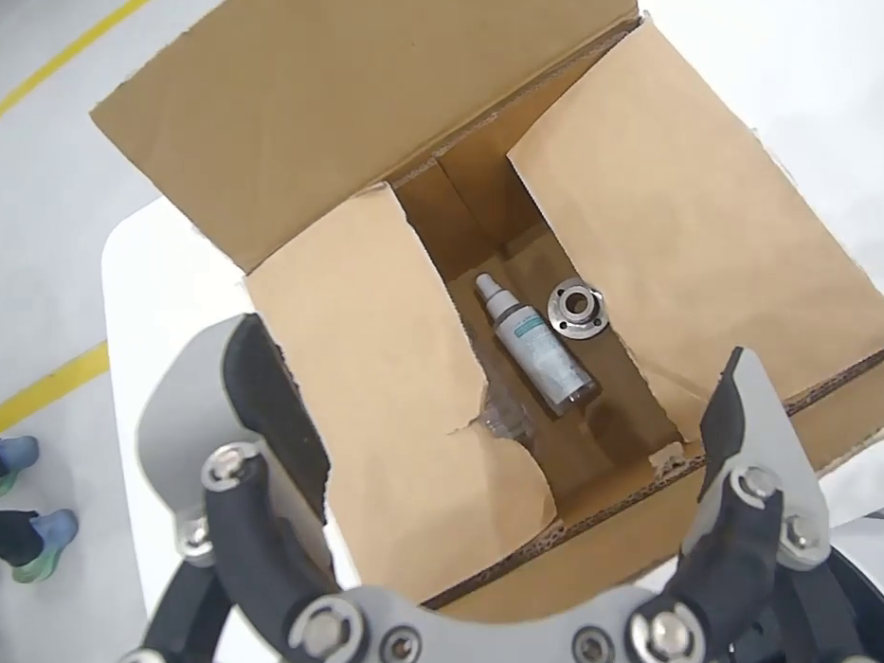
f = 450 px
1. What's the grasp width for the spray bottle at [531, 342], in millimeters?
approx. 40 mm
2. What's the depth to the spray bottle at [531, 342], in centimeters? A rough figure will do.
approx. 37 cm
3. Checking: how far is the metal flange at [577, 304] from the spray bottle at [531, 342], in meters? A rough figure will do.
approx. 0.06 m
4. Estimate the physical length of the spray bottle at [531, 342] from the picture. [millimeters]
approx. 142 mm
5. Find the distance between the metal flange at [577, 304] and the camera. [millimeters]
approx. 392 mm
